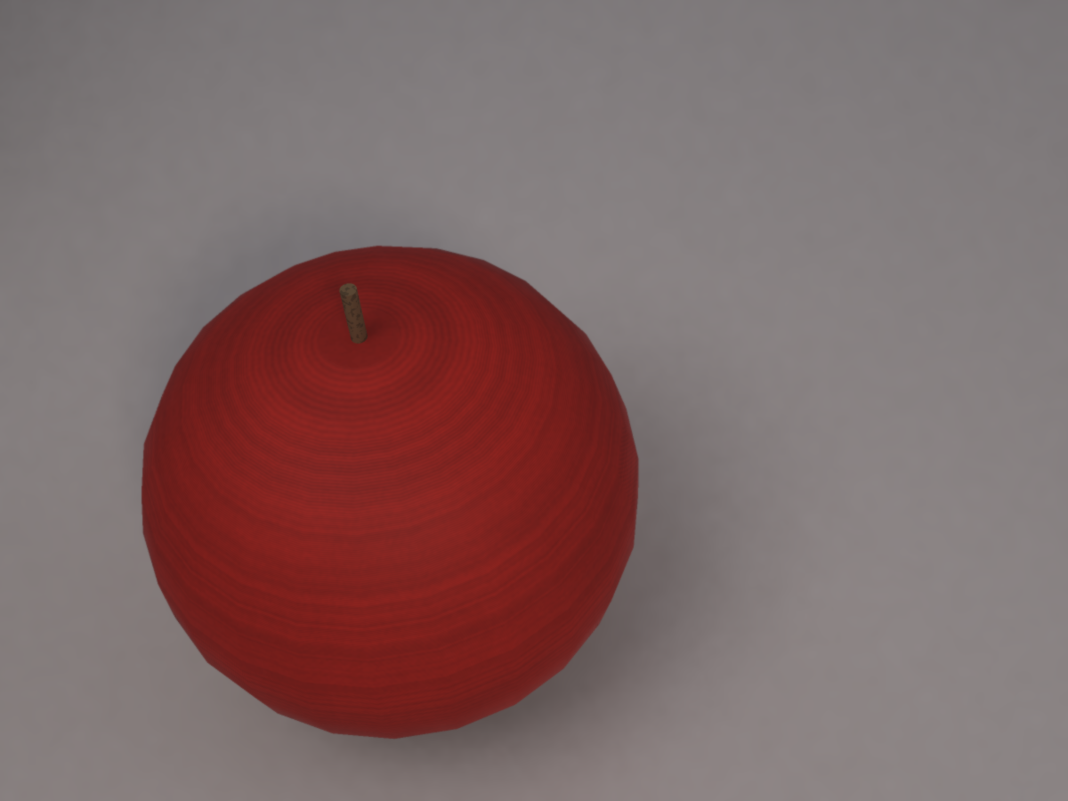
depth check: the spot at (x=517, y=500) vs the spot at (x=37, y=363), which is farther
spot at (x=37, y=363)
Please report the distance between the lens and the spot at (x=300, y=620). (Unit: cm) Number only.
19.7
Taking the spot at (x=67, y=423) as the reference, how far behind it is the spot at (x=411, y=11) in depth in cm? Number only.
8.9
